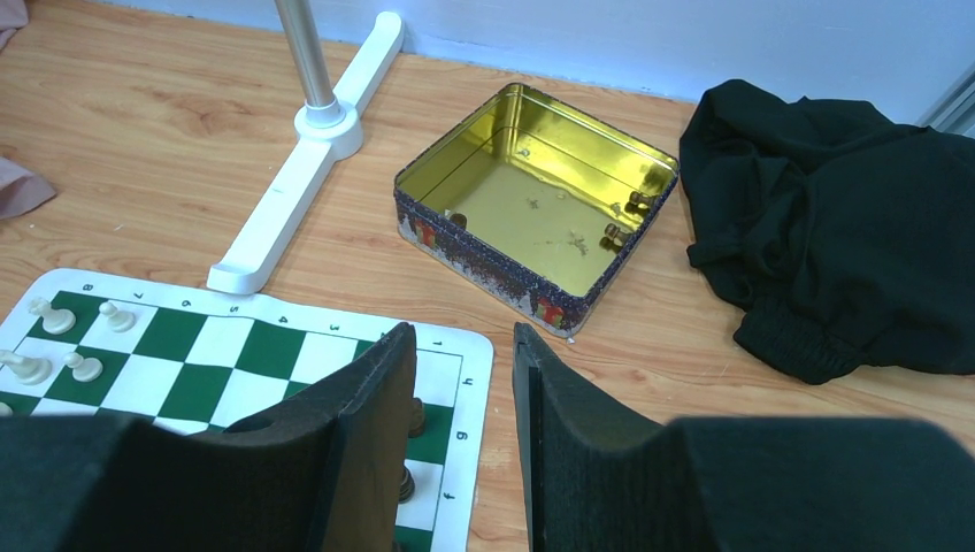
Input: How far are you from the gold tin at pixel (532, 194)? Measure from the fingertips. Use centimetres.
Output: 30.6 cm.
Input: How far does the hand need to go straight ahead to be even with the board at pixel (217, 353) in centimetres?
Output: 9.2 cm.
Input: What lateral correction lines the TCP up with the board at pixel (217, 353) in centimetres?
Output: Left 17.5 cm.
